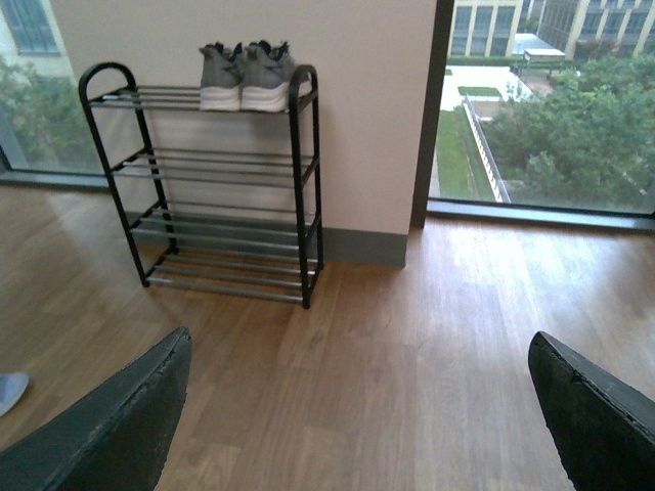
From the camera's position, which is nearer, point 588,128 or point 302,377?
point 302,377

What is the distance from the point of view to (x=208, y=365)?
944 millimetres

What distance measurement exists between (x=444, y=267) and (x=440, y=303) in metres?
0.158

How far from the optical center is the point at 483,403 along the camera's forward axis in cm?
84.7

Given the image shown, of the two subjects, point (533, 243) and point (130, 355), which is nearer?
point (130, 355)

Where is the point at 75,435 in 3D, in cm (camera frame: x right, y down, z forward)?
(-4.0, 3.0, 6.5)

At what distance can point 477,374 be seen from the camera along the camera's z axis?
90.8 centimetres

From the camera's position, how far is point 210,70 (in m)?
0.814

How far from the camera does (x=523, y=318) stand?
1050mm

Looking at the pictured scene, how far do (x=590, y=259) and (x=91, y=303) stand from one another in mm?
1488

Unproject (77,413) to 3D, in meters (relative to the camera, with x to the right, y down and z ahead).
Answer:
(-0.042, 0.027, 0.068)

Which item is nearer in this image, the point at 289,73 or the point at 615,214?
the point at 289,73

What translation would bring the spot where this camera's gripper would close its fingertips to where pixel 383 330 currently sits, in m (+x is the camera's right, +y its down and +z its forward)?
(0.132, 0.181, 0.928)

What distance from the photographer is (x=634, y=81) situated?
114.3 centimetres

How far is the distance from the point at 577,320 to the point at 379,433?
0.615 m

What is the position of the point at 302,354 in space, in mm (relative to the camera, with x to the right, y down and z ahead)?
(-60, 248, 971)

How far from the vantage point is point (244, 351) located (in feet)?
3.224

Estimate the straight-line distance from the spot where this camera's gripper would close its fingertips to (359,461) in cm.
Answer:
75.2

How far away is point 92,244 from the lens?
138.6 centimetres

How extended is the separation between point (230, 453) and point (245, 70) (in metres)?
0.750

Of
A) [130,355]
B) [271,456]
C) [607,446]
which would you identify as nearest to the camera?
[607,446]

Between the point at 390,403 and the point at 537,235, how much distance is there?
84.5 centimetres

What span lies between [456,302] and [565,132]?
64.9 centimetres

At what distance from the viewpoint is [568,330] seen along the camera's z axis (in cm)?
100.8

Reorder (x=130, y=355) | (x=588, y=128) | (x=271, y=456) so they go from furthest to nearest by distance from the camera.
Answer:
(x=588, y=128)
(x=130, y=355)
(x=271, y=456)

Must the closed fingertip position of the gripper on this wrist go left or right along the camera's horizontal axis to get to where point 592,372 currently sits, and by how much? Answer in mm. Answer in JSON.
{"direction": "right", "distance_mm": 46}

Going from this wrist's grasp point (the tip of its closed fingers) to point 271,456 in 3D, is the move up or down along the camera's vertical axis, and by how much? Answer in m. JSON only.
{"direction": "down", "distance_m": 0.368}
